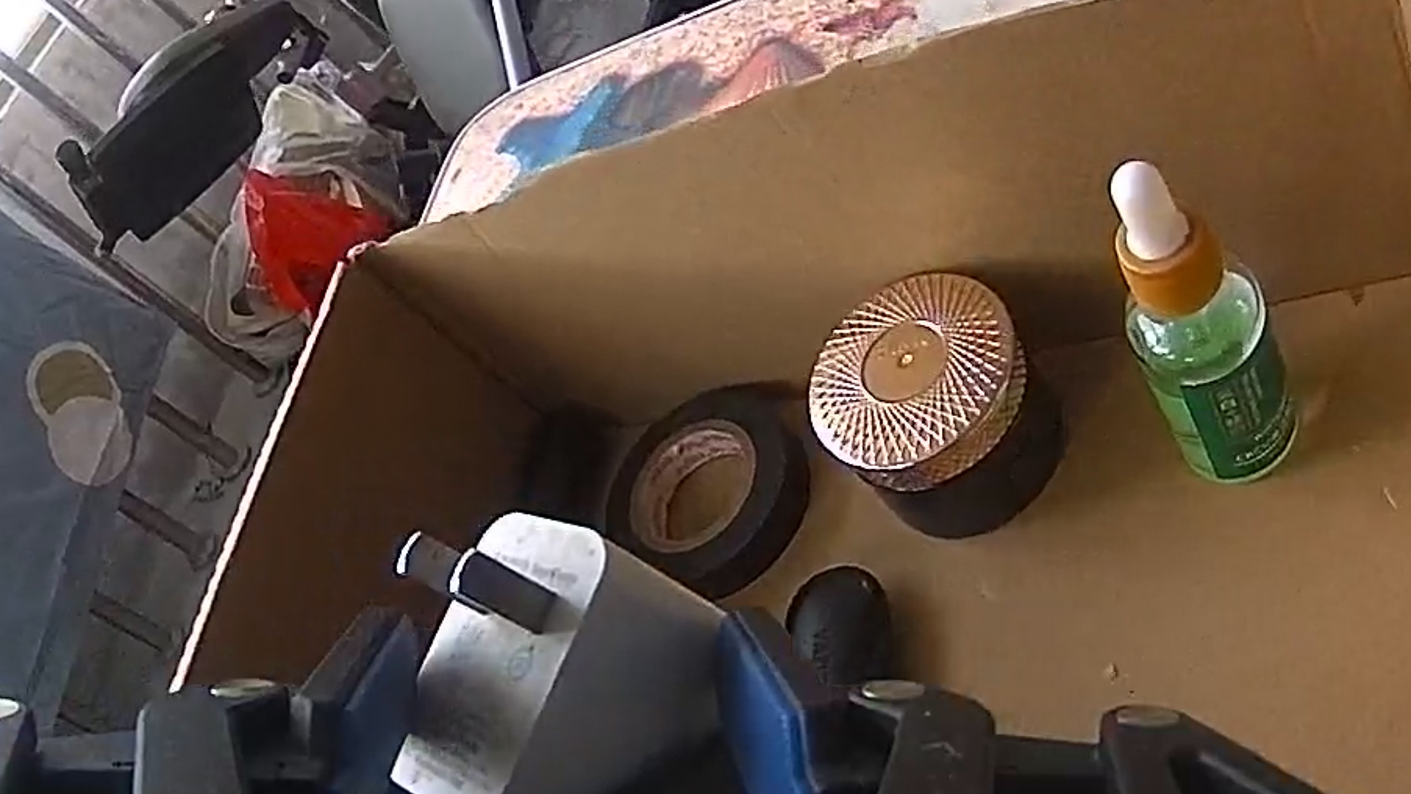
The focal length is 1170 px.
Operator: Hooking the gold-lidded jar and towing it leftward across the picture would take it which way, toward the centre or away from the centre?
Robot: toward the centre
Operator: Going to the green dropper bottle seen at (1196, 322) after the gold-lidded jar, would the gripper head left or right?
Robot: right
Operator: Subtracting the camera distance of the black tape roll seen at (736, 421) from that of the green dropper bottle seen at (1196, 322), is the result negative or positive?
Robot: negative
Operator: In a depth map where nearer surfaces are rendered brighter, which of the black tape roll or the green dropper bottle seen at (1196, 322) would appear darker?
Robot: the black tape roll
